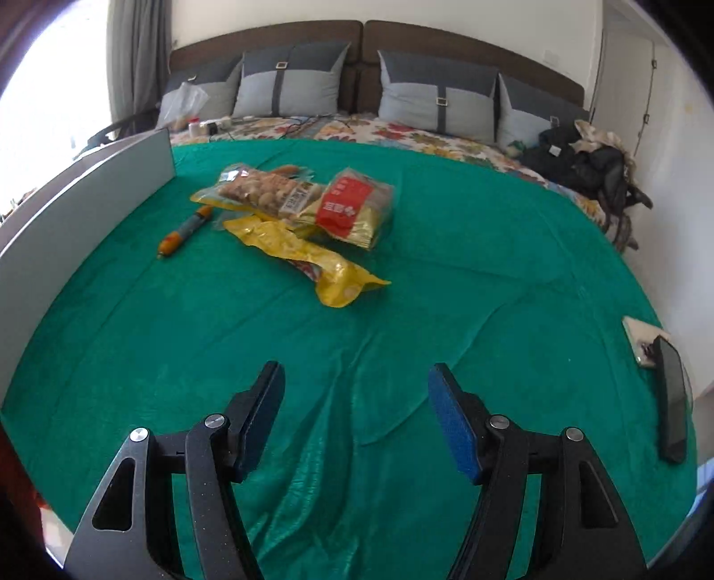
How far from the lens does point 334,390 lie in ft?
0.499

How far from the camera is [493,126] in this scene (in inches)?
39.66

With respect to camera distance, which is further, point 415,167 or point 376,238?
point 415,167

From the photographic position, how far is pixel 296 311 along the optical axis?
0.192 m

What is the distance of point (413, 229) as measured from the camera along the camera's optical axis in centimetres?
27.9

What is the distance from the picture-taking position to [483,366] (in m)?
0.167

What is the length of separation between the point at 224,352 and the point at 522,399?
201 mm

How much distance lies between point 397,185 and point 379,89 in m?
1.122

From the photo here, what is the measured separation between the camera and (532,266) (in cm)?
25.2

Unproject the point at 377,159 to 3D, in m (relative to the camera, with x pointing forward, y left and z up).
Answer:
(0.437, -0.041, 0.237)

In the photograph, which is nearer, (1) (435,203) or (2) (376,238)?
(2) (376,238)

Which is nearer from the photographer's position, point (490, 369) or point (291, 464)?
point (291, 464)

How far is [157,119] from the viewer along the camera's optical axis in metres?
1.216

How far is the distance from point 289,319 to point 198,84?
1620 millimetres

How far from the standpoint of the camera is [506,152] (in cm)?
94.1

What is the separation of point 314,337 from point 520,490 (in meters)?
0.151

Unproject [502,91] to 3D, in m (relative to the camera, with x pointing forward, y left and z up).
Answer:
(0.910, -0.722, 0.990)
